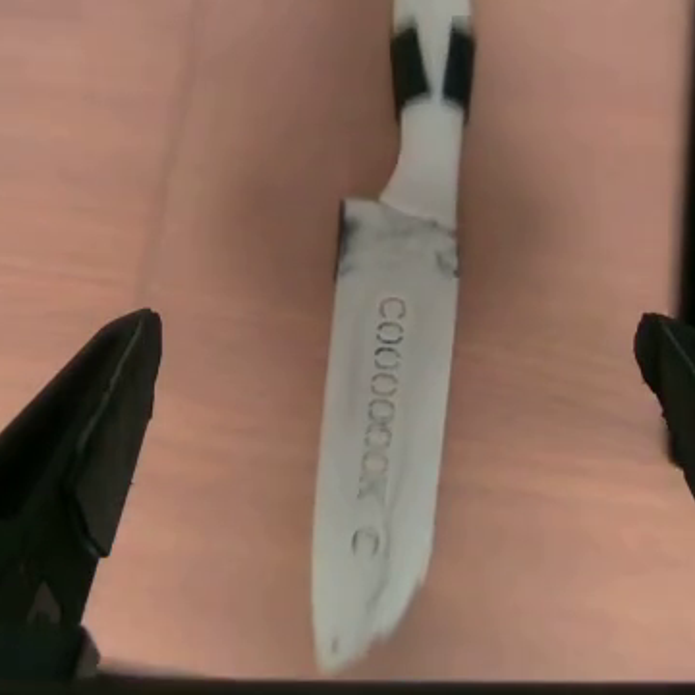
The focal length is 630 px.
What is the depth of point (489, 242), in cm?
24.5
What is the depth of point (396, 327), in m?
0.225
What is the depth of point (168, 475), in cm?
23.1
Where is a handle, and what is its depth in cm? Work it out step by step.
Position in the image: (433, 39)
Opposite edges: (398, 110), (465, 114)
Size in the image = √((465 - 398)² + (114 - 110)²) = 67 px
True size ≈ 2.6 cm
Depth = focal length × true size / size in the image = 630 × 2.6 / 67 = 24.4 cm
